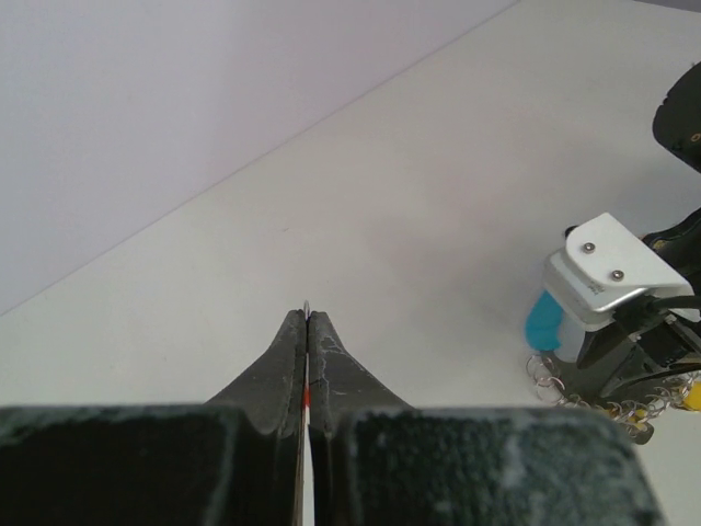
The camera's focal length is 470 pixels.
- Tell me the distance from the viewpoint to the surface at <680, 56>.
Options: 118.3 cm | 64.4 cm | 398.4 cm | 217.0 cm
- 64.4 cm
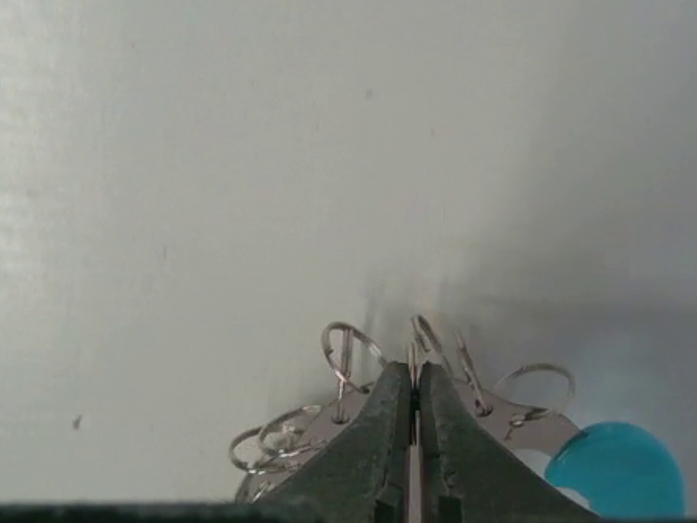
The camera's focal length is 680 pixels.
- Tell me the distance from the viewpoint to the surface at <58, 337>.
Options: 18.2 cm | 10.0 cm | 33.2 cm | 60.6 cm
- 18.2 cm
